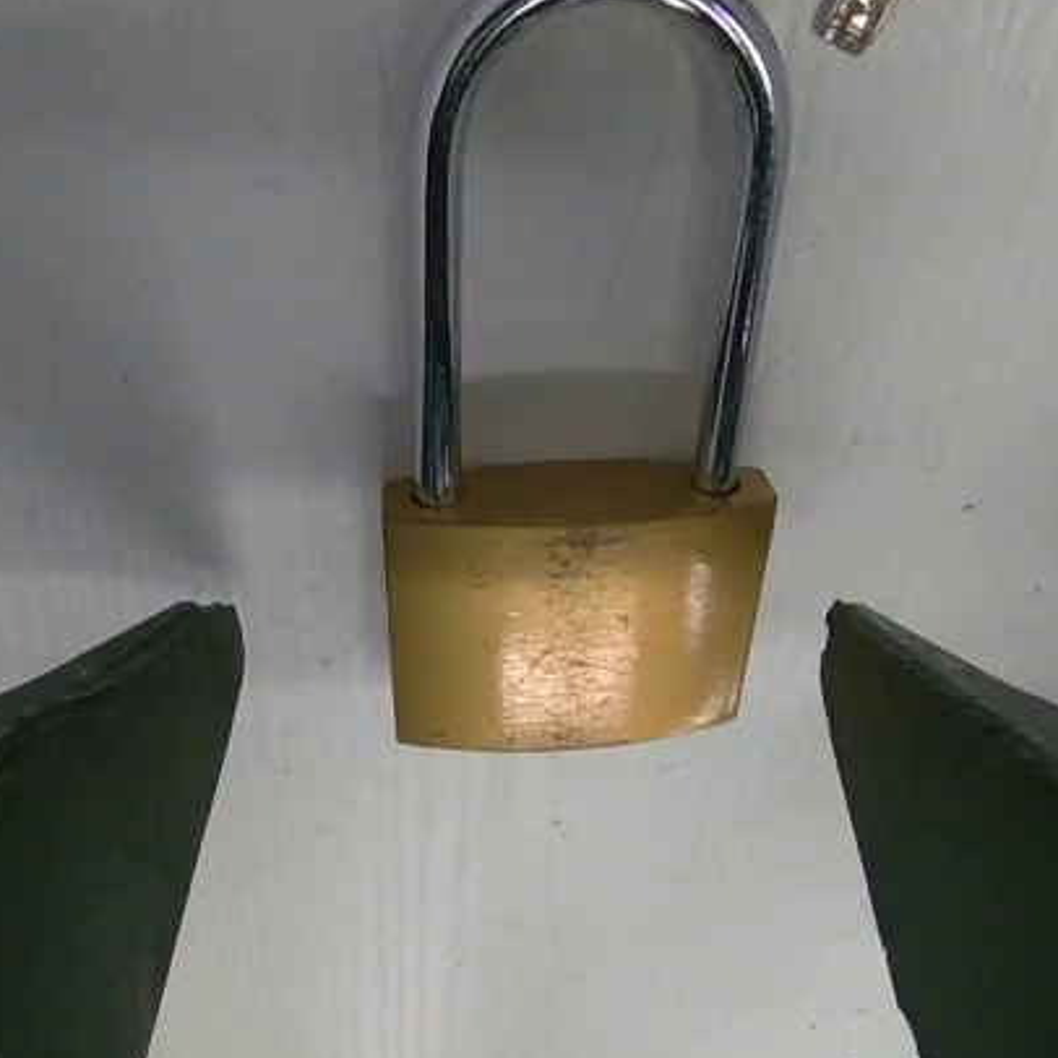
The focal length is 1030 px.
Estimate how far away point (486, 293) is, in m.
0.136
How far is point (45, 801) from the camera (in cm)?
9.2
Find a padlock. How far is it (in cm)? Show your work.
Location: (571, 598)
Endpoints: (421, 336), (754, 348)
Apparent size = sqrt((754 - 421)^2 + (348 - 336)^2) = 333 px
True size ≈ 4.6 cm
Depth = focal length * true size / apparent size = 1030 * 4.6 / 333 = 14.2 cm
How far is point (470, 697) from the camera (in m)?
0.157
